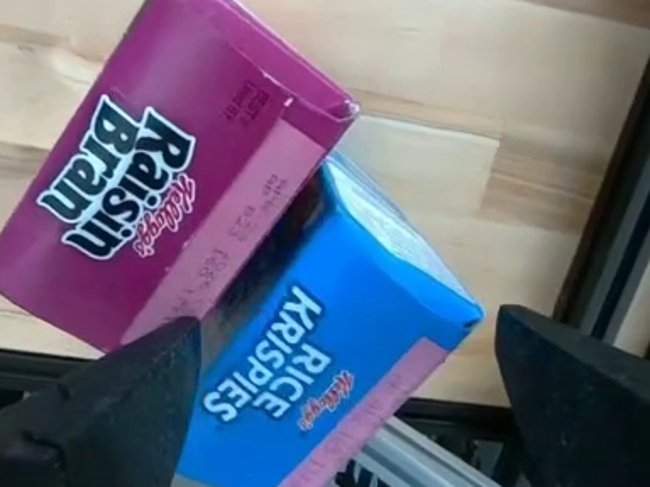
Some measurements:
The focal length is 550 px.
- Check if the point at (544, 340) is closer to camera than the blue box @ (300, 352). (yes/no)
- Yes.
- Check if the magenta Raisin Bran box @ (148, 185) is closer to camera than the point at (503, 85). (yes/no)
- Yes.
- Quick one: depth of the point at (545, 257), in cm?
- Depth: 25.8 cm.
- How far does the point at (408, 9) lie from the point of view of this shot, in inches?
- Approximately 8.3 in.
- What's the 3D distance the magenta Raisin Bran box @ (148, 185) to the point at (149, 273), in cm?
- Roughly 1.8 cm in a straight line.
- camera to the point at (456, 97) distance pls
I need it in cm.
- Depth: 22.6 cm.
